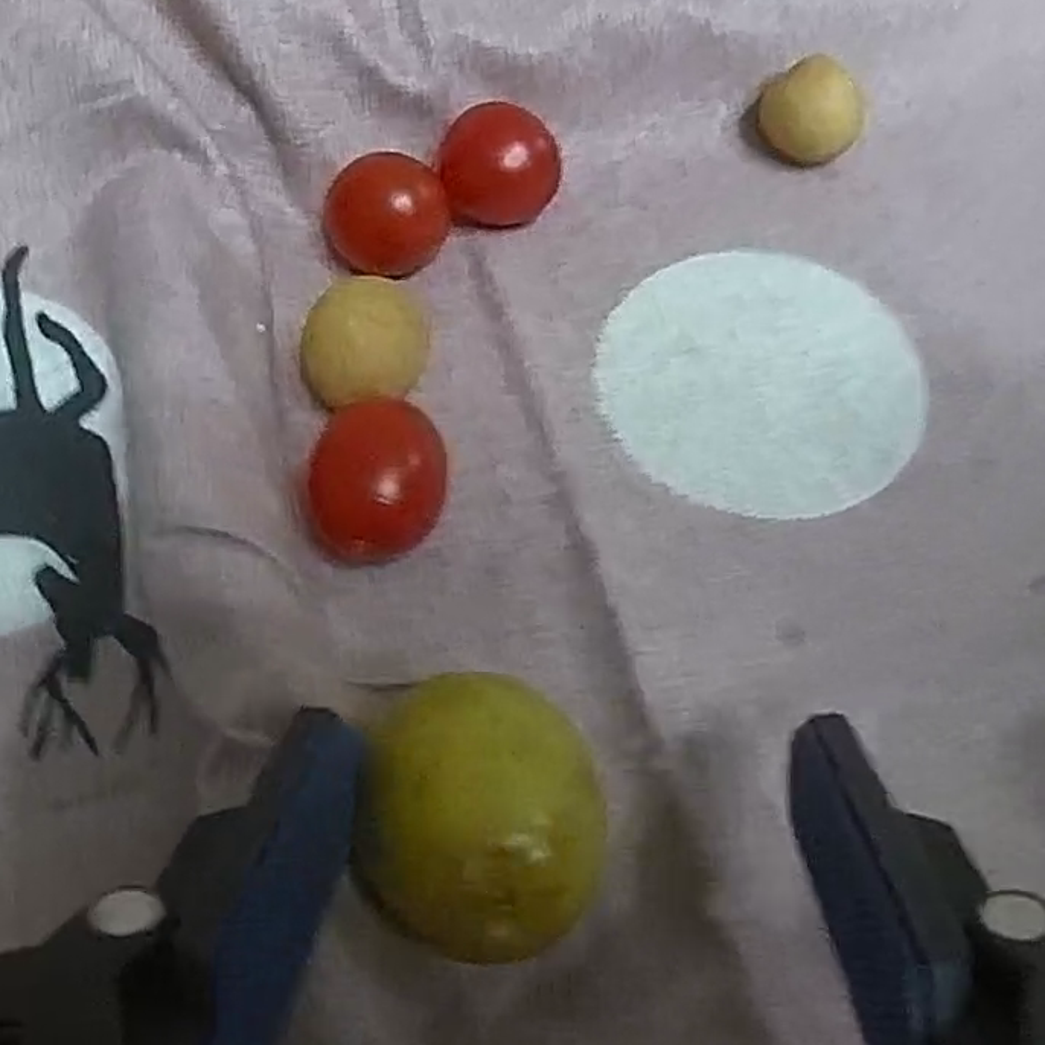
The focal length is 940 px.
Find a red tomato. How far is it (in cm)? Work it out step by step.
Location: (495, 151)
Endpoints: (437, 163), (559, 163)
Apparent size = 559 − 437 = 122 px
Physical size ≈ 2.8 cm
Depth = focal length × physical size ÷ apparent size = 940 × 2.8 ÷ 122 = 21.6 cm
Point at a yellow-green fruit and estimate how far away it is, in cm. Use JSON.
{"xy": [479, 818], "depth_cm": 10.7}
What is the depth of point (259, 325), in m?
0.172
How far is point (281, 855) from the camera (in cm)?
8.7
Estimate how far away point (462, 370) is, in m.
0.190
